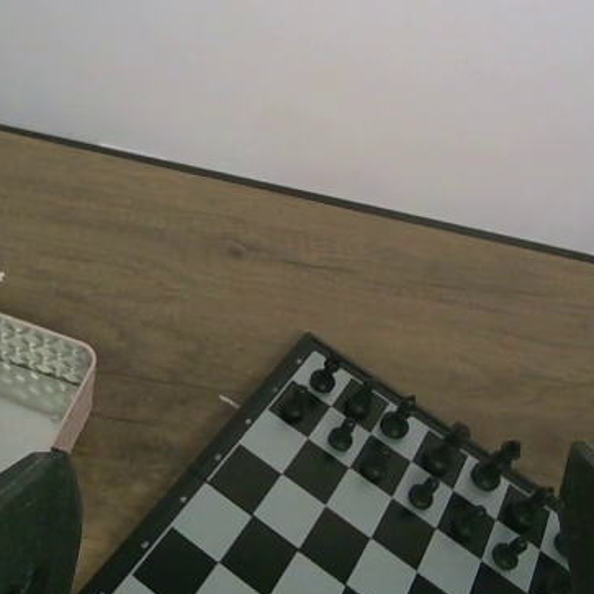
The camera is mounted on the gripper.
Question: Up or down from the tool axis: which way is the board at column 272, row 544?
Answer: down

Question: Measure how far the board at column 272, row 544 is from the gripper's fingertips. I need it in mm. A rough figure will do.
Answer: 286 mm

